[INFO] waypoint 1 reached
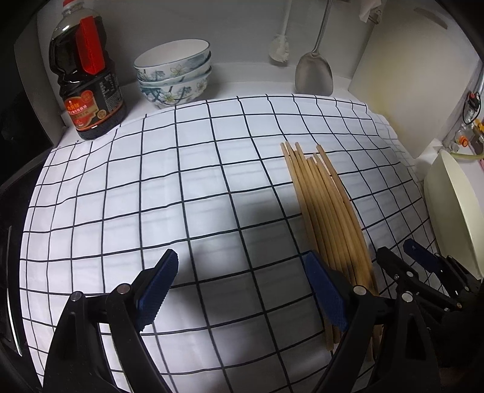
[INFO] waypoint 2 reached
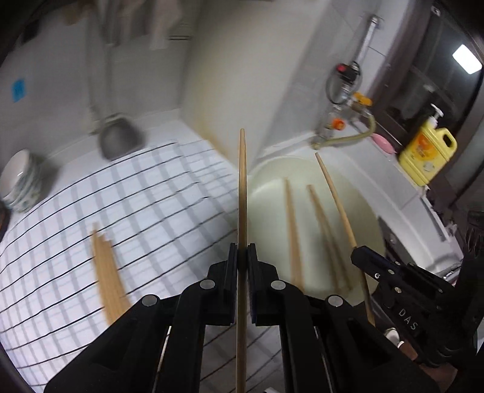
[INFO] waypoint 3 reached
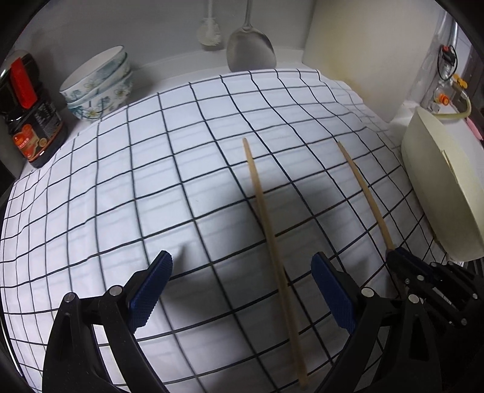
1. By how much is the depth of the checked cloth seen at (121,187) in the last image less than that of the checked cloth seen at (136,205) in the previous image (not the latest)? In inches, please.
5.1 inches
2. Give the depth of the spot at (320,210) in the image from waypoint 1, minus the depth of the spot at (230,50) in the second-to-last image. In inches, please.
-3.2 inches
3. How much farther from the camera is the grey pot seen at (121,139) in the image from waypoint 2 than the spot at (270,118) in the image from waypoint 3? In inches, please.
3.2 inches
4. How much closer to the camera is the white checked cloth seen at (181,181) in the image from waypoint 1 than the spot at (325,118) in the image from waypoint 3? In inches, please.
1.6 inches
